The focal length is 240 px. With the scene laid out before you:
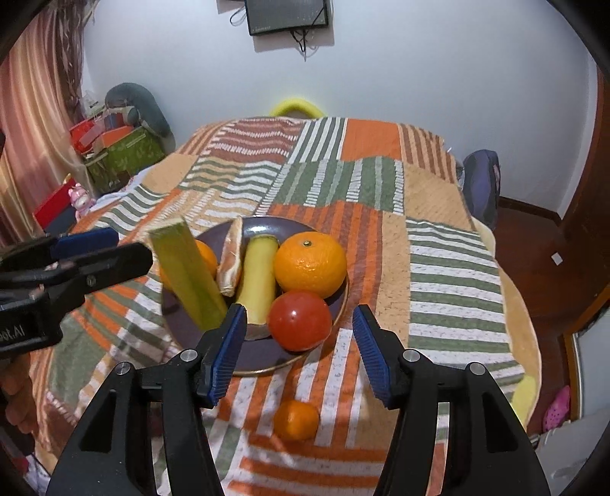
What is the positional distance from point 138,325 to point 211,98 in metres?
1.399

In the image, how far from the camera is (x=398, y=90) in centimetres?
91.2

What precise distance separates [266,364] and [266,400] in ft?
0.110

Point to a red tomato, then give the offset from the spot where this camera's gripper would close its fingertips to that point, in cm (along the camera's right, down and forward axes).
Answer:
[299,320], offset (0.0, 1.2, 3.5)

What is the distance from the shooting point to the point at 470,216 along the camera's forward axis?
0.308 meters

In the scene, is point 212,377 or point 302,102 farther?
point 302,102

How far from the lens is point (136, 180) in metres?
0.813

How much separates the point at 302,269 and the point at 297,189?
0.206m

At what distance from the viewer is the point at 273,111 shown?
3.690 feet

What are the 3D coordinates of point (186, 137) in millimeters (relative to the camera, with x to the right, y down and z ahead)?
(-759, -783, 1343)

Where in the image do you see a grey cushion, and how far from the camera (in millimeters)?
(141, 98), 1003 millimeters

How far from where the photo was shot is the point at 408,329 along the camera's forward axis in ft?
0.631

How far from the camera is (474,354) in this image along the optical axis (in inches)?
6.36

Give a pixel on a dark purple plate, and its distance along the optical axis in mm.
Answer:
(263, 225), 291 mm

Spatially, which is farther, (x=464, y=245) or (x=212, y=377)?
(x=464, y=245)

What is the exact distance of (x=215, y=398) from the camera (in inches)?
2.47

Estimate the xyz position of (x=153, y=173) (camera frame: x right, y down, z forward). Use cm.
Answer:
(-31.8, -17.4, 42.7)

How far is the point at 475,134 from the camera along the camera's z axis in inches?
36.43

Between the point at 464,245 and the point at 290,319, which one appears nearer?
the point at 290,319

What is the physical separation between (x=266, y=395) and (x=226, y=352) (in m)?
0.119

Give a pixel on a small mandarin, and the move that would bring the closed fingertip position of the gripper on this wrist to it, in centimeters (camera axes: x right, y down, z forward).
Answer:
(295, 419), offset (-0.3, 8.3, 1.0)
